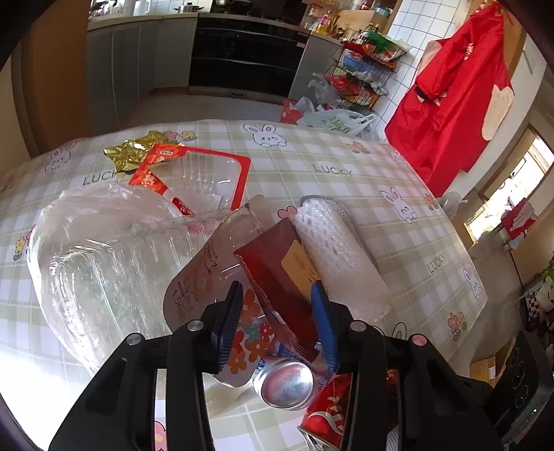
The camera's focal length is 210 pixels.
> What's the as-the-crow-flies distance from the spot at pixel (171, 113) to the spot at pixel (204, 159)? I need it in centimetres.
~142.0 centimetres
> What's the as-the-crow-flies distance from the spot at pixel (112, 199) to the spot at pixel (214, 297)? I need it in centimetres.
~10.7 centimetres
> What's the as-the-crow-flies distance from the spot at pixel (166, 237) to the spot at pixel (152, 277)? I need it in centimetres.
~3.3 centimetres
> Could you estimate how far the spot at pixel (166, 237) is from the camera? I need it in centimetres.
~13.5 centimetres
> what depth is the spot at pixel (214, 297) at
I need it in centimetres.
~14.1 centimetres
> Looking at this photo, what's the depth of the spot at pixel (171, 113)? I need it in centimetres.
~125.6 centimetres
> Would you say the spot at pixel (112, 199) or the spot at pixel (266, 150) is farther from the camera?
the spot at pixel (266, 150)
